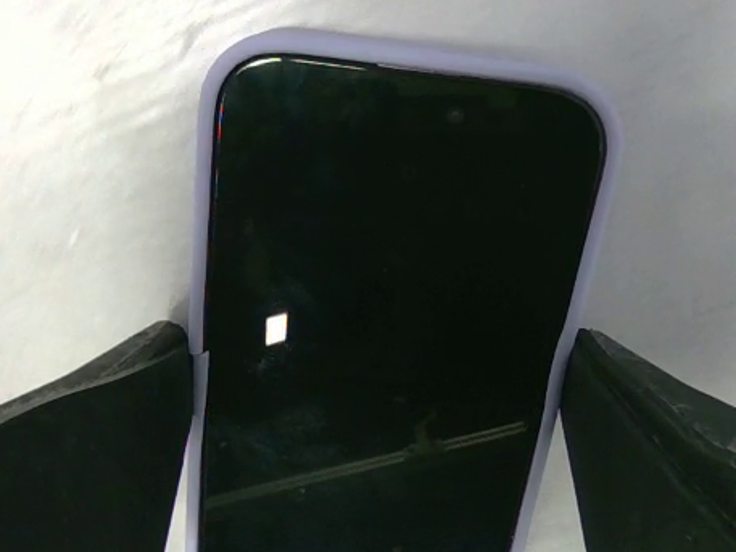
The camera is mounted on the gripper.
distance pixel (702,63) to pixel (566,247) (mm): 43
point-to-point distance pixel (537,78)–pixel (81,68) (mm): 86
pixel (387,348) z distance from camera (mm): 146
pixel (387,348) ↔ pixel (424,201) distance (mm): 32
estimated depth of pixel (537,78) (mm): 130
